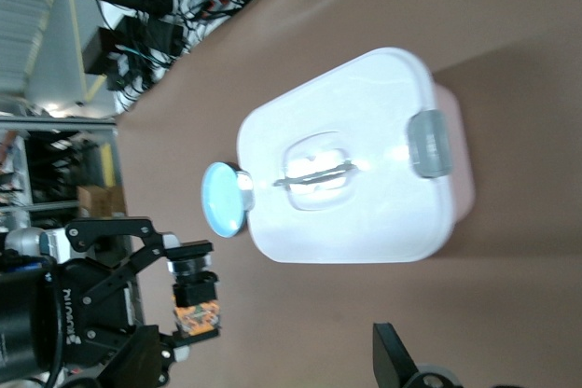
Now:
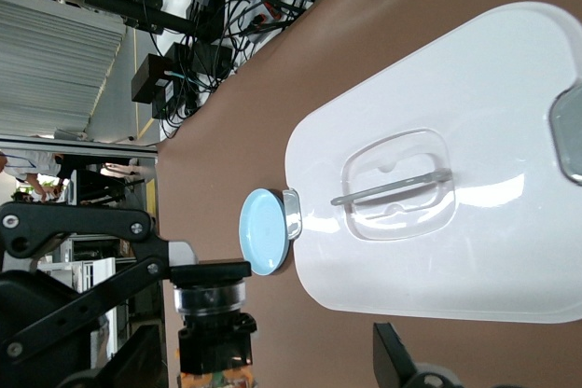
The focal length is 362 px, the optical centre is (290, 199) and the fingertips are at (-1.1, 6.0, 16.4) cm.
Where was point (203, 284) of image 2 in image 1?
[185, 258]
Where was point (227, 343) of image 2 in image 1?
[202, 289]
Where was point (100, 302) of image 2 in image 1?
[128, 273]
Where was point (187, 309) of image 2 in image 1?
[177, 272]
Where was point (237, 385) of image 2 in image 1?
[209, 312]
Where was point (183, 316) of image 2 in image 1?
[175, 276]
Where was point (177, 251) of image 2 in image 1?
[168, 240]
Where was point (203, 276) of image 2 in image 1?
[185, 253]
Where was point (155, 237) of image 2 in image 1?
[155, 233]
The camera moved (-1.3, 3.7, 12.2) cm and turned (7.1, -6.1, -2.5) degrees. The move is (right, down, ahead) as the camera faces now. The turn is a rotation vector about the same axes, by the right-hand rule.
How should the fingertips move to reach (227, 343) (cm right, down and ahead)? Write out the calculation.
Match in image 1: (202, 289)
Lens distortion: small, but there's too little parallax to triangulate reliably
Depth ≈ 15.8 cm
Right of the camera = (x - centre x) * depth / focal length = (227 - 290) * 15.8 / 362 = -2.7 cm
Down from the camera = (y - centre y) * depth / focal length = (343 - 199) * 15.8 / 362 = 6.3 cm
Offset = (right, down, depth) - fingertips = (-2.7, 6.3, 15.8) - (-1.1, 6.0, 16.4) = (-1.6, 0.3, -0.6) cm
Would closing now pinch that exact spot? yes
